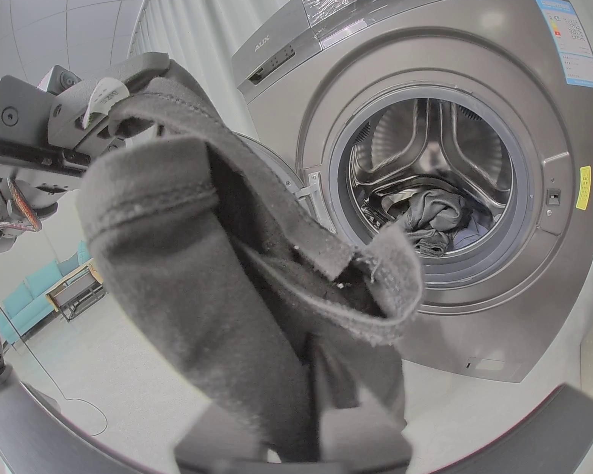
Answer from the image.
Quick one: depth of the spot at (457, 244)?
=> 14.2 in
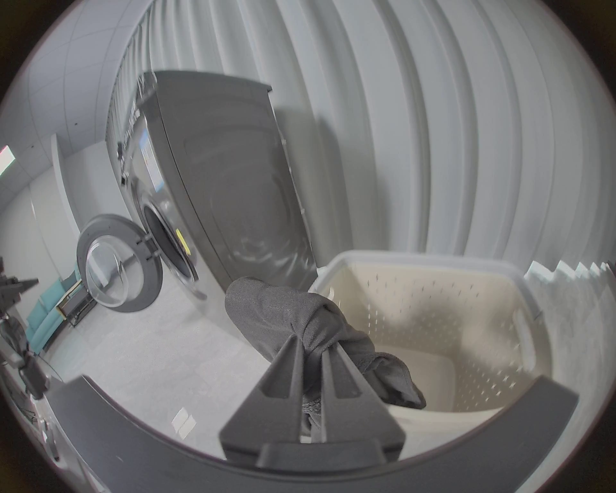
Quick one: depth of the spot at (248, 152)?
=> 15.1 in
